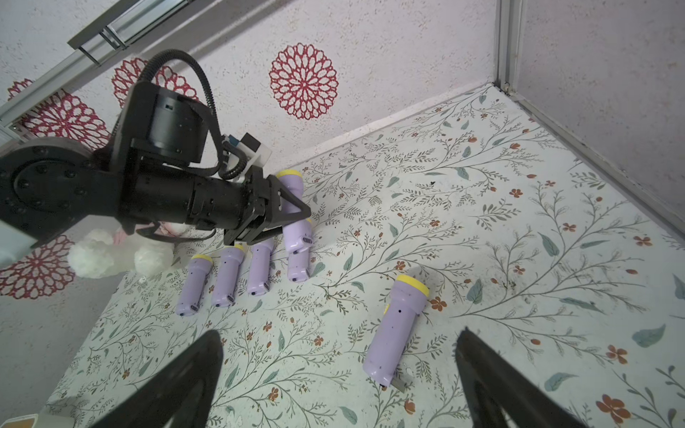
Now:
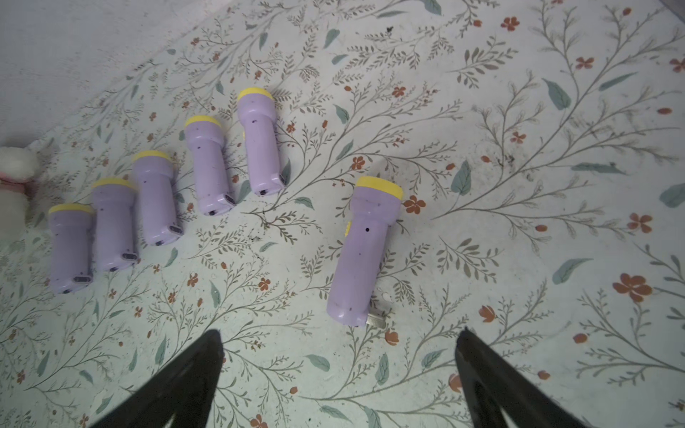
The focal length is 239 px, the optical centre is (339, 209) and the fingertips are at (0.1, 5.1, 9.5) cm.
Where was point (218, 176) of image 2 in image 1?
[304, 255]
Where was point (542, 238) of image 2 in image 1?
[536, 350]
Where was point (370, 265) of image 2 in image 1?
[399, 340]
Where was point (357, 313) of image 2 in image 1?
[384, 373]
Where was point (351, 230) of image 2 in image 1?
[388, 310]
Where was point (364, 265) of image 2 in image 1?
[394, 337]
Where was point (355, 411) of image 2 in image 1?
out of view
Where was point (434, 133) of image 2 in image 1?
[457, 255]
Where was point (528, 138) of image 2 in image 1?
[526, 272]
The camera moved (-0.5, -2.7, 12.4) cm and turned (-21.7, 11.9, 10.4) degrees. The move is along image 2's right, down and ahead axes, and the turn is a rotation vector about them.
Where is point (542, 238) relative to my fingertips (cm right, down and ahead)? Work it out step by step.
Same point in image 1: (536, 350)
Lens distortion: small
Without the rotation = (536, 350) rotated by (21.7, -11.9, -10.4) degrees = (459, 212)
Shift in x = 459 - 542 = -83 px
Pixels from centre = 459 - 339 = 120 px
Depth = (focal length · move right - pixels from centre · move ahead) / shift = (239 · (-0.5) - 120 · 12.4) / (-83) = (-119.5 - 1488) / (-83) = -1607.5 / (-83) = 19.4 cm
Right of the camera ≈ 16.5 cm
Down from the camera ≈ 2.2 cm
Offset = (right, down, depth) - fingertips = (16.5, 2.2, 19.4) - (0.1, 5.1, 9.5) = (16.4, -2.9, 9.9) cm
If I closed now, would that point be between the fingertips? no
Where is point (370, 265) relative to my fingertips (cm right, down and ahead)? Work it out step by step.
Same point in image 1: (399, 340)
Lens distortion: small, but non-square pixels can throw off triangulation
Estimated depth ≈ 20.5 cm
Right of the camera ≈ 2.7 cm
Down from the camera ≈ 4.4 cm
Offset = (right, down, depth) - fingertips = (2.7, 4.4, 20.5) - (0.1, 5.1, 9.5) = (2.6, -0.7, 11.0) cm
If I closed now, would that point be between the fingertips? no
